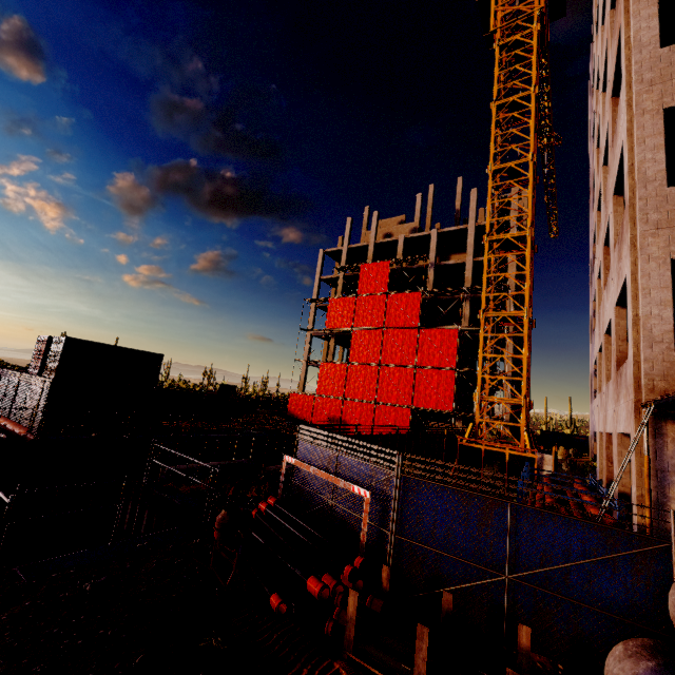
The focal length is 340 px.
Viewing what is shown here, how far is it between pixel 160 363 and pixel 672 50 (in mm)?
28751

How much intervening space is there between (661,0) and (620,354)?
10451mm

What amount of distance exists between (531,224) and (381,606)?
839 inches

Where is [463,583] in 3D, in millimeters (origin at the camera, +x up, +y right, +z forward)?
(-4187, 2143, 5738)

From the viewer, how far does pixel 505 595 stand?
5.34 m

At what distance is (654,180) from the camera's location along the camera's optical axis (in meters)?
8.19

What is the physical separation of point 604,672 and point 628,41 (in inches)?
561

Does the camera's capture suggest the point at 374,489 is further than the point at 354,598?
Yes

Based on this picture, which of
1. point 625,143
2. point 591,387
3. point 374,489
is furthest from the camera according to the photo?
point 591,387

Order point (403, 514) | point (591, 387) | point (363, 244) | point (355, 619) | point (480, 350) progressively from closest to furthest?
1. point (355, 619)
2. point (403, 514)
3. point (480, 350)
4. point (591, 387)
5. point (363, 244)

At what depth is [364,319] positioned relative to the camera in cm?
3831

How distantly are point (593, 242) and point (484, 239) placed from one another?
724 cm

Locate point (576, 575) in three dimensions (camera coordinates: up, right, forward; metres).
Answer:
(-3.51, 3.53, 4.98)

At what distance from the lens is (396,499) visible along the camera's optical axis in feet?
21.8

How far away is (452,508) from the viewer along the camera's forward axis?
608 centimetres

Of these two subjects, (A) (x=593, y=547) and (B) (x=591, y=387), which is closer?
(A) (x=593, y=547)

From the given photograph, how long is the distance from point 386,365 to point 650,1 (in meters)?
29.6

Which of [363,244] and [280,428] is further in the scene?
[363,244]

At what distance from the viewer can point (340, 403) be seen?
37.6 meters

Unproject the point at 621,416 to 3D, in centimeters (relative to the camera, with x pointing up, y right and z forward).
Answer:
(-216, 782, 929)

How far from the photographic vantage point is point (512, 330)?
103ft

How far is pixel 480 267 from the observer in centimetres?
3644

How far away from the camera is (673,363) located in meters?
7.29
